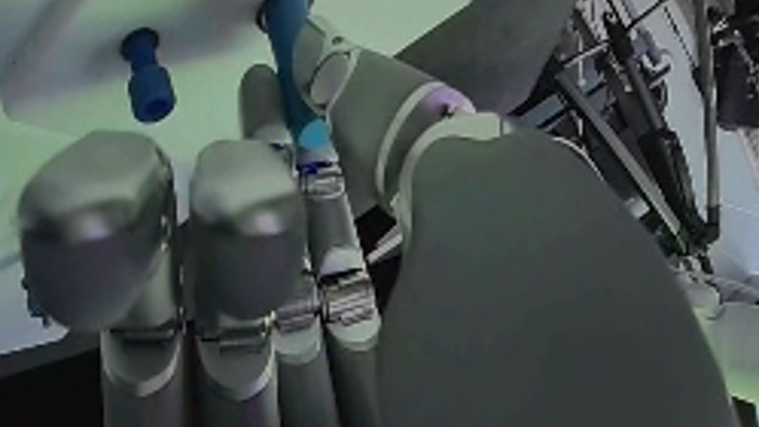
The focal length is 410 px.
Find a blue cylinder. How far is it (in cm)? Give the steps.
Location: (150, 96)
Edge pixels: (135, 30), (157, 119)
Size in pixels = sqrt((157 - 135)^2 + (119 - 30)^2) = 92 px
True size: about 2.3 cm
Distance from the camera = focal length * true size / size in pixels = 410 * 2.3 / 92 = 10.2 cm
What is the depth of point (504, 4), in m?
0.265
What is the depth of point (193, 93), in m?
0.143
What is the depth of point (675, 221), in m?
0.620
